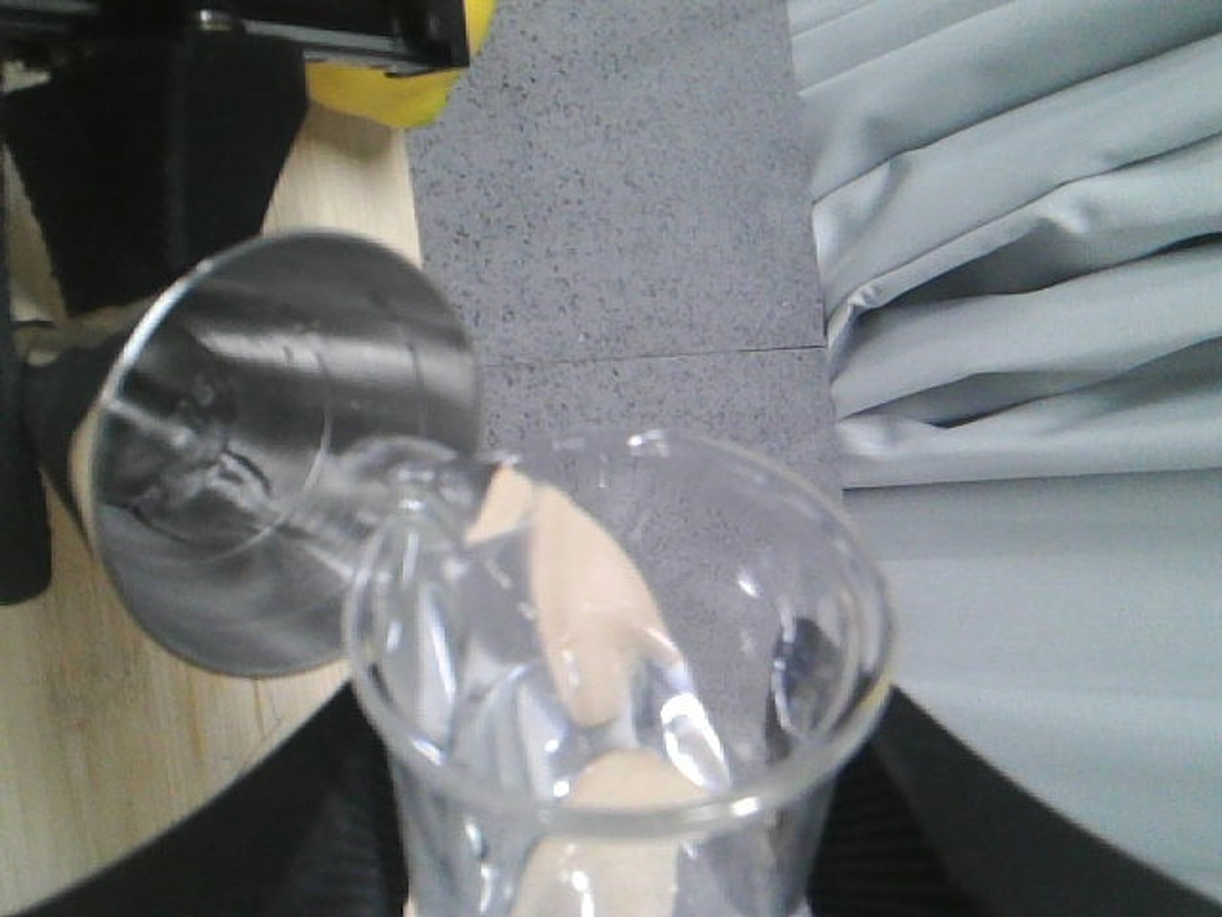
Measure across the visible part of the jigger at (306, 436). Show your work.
Real size ≈ 4.5 cm
Edges: (101, 561), (467, 339)
Size in pixels = √((467 - 101)² + (561 - 339)²) = 428 px
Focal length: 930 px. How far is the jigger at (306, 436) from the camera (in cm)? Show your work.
Distance from the camera = focal length · real size / size in pixels = 930 · 4.5 / 428 = 9.8 cm
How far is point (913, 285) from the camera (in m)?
0.505
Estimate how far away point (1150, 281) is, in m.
0.439
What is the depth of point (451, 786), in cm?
8.3
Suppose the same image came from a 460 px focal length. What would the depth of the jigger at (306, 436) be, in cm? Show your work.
Distance from the camera = focal length · real size / size in pixels = 460 · 4.5 / 428 = 4.8 cm
